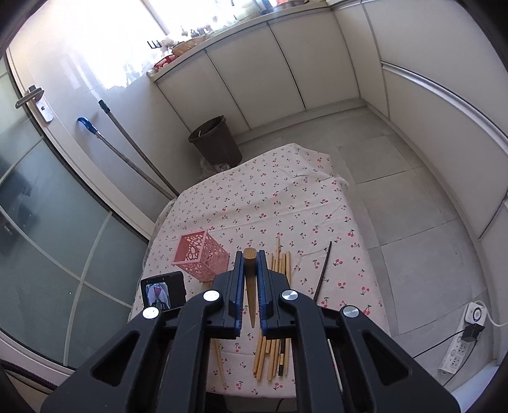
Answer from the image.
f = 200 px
Hey, how would you shift the dark bin at column 216, row 143 so it ends up where the wooden chopstick at column 250, row 276 is? Use the camera's left/right, up/down and forward/back.
=> Right: 19.6cm / down: 41.9cm / back: 94.2cm.
Is the dark bin at column 216, row 143 narrow enough to be grasped by fingers that can open only to 39cm? Return a boolean.
=> True
